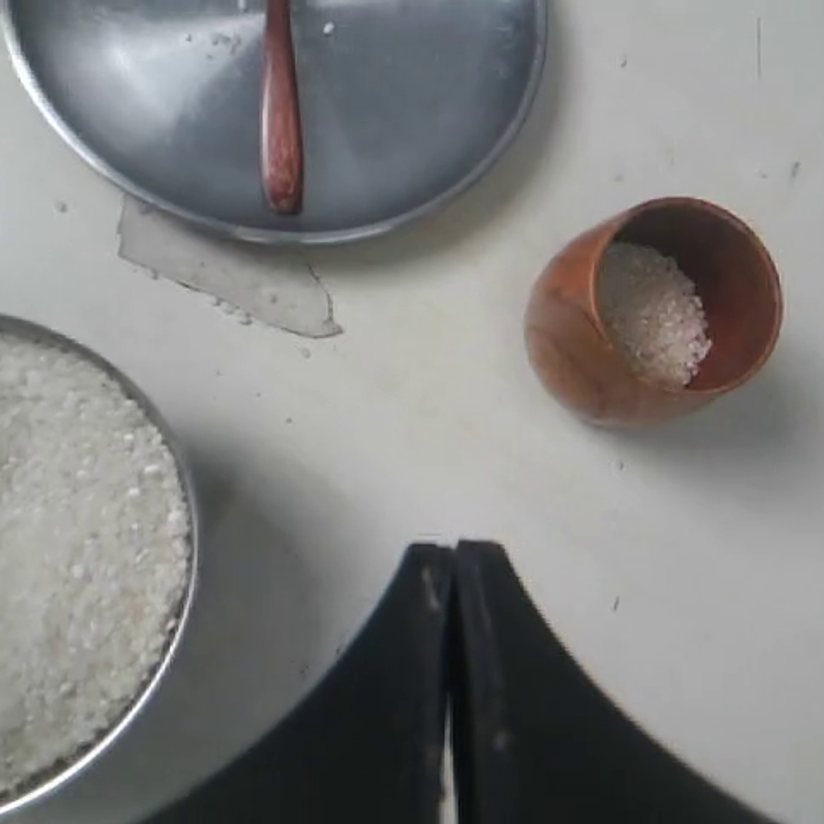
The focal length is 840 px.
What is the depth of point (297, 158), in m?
0.309
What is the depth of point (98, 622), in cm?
23.4
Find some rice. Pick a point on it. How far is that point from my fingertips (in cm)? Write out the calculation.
Where the fingertips would meet: pixel (457, 602), depth ≈ 12.0 cm
Rice: pixel (54, 515), depth ≈ 24.3 cm
Ahead = object depth - fingertip depth = 24.3 - 12.0 = 12.3 cm
Right of the fingertips ≈ -11.6 cm
Down from the fingertips ≈ 0.7 cm
Total distance = √(ahead² + right² + down²) = √(12.3² + (-11.6)² + 0.7²) = 16.9 cm
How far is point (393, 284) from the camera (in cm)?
32.5
